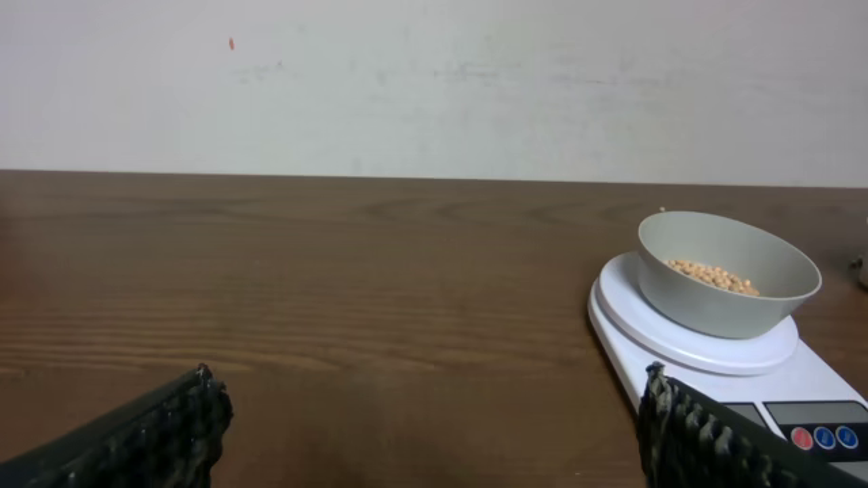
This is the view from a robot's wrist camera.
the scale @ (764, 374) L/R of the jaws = right
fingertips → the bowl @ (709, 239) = 0.35 metres
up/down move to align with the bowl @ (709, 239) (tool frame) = down by 0.08 metres
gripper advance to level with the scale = 0.16 metres
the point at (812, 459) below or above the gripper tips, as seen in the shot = below
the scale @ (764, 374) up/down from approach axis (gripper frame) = down by 0.14 metres
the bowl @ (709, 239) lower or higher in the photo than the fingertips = higher
